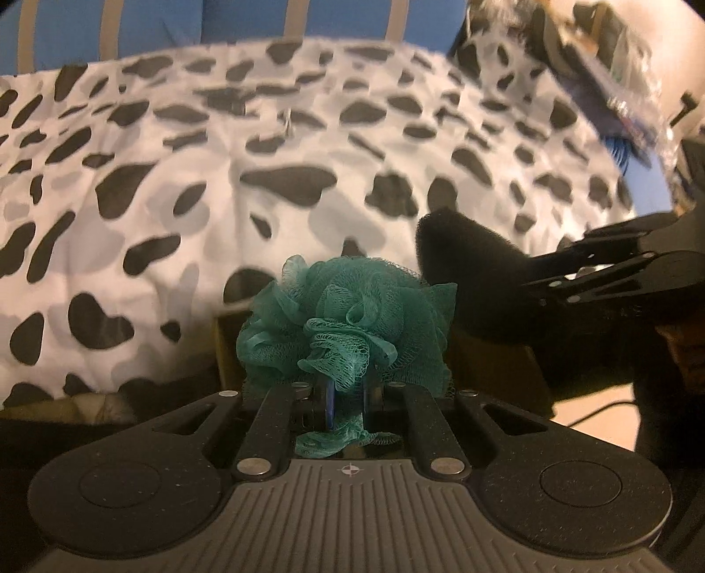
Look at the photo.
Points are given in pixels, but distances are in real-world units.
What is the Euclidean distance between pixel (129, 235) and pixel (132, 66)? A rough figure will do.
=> 0.47 m or so.
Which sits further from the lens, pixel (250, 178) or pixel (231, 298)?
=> Pixel (250, 178) is farther.
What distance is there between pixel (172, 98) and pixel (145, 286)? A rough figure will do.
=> 0.33 m
